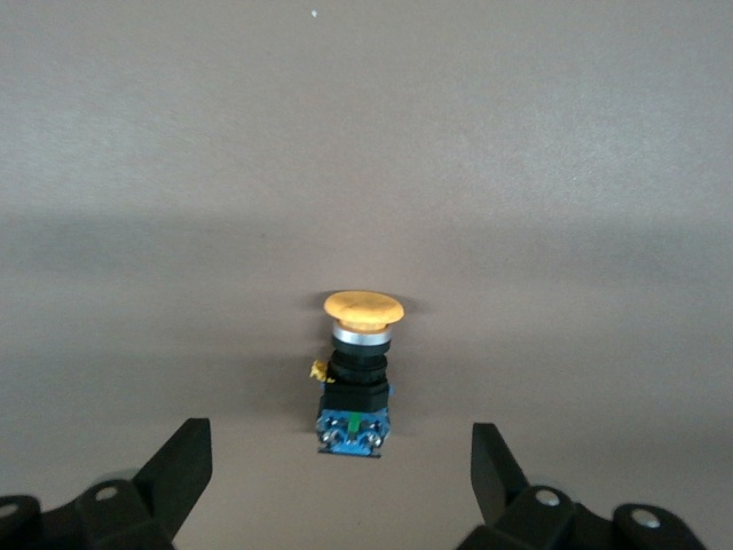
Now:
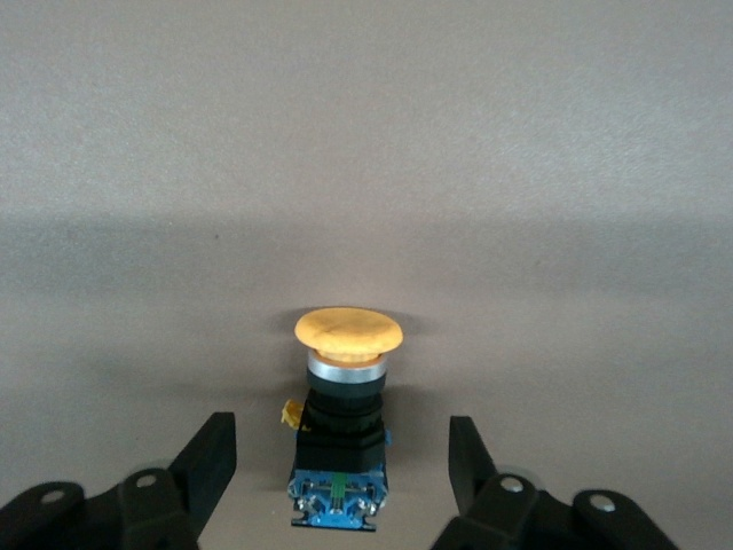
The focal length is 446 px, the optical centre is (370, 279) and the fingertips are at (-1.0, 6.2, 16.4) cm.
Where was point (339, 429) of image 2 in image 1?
[355, 380]
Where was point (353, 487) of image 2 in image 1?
[365, 424]
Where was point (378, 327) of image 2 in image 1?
[386, 305]
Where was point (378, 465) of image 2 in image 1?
[383, 408]
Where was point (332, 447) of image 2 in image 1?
[350, 393]
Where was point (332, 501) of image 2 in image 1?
[349, 434]
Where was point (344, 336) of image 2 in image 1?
[362, 310]
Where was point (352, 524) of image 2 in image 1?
[363, 452]
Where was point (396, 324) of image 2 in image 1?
[400, 304]
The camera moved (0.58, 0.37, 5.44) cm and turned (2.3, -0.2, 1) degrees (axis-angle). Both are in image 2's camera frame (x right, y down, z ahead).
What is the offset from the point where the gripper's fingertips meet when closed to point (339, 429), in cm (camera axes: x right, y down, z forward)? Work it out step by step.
In image 1: (355, 380)
Lens distortion: small
With the camera's turn undone = (355, 380) rotated by (-2.3, 0.2, -1) degrees = (358, 399)
Disparity in y = 399 - 429 = -30 px
Pixels from centre = 399 - 279 = 120 px
Depth = (focal length · move down - pixels from centre · move ahead) / disparity = (446 · 0.37 - 120 · 5.44) / (-30) = (165.02 - 652.8) / (-30) = -487.78 / (-30) = 16.3 cm
Right of the camera = (x - centre x) · depth / focal length = (339 - 370) · 16.3 / 446 = -1.1 cm
Down from the camera = (y - centre y) · depth / focal length = (429 - 279) · 16.3 / 446 = 5.5 cm
Offset = (right, down, depth) - fingertips = (-1.1, 5.5, 16.3) - (-1.0, 6.2, 16.4) = (-0.1, -0.7, -0.1) cm
Is that point where the fingertips would close? yes
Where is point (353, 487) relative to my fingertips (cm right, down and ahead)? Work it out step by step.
In image 1: (365, 424)
Lens distortion: small
With the camera's turn undone = (365, 424) rotated by (-2.3, 0.2, -1) degrees = (369, 444)
Disparity in y = 444 - 487 = -43 px
Pixels from centre = 444 - 279 = 165 px
Depth = (focal length · move down - pixels from centre · move ahead) / disparity = (446 · 0.37 - 165 · 5.44) / (-43) = (165.02 - 897.6) / (-43) = -732.58 / (-43) = 17.0 cm
Right of the camera = (x - centre x) · depth / focal length = (353 - 370) · 17.0 / 446 = -0.6 cm
Down from the camera = (y - centre y) · depth / focal length = (487 - 279) · 17.0 / 446 = 7.9 cm
Offset = (right, down, depth) - fingertips = (-0.6, 7.9, 17.0) - (-1.0, 6.2, 16.4) = (0.4, 1.7, 0.6) cm
Is that point where the fingertips would close? no
